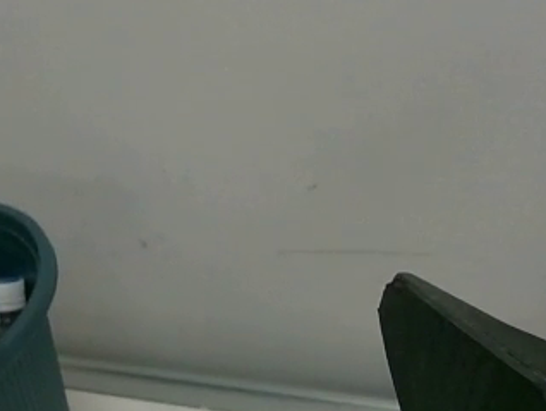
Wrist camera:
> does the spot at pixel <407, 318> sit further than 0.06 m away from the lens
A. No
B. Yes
B. Yes
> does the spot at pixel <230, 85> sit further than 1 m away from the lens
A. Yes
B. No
B. No
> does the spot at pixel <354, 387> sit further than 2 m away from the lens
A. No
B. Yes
A. No
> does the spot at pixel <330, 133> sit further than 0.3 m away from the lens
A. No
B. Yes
B. Yes
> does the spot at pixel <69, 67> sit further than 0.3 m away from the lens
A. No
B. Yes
B. Yes
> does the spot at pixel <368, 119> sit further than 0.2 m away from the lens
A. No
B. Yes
B. Yes
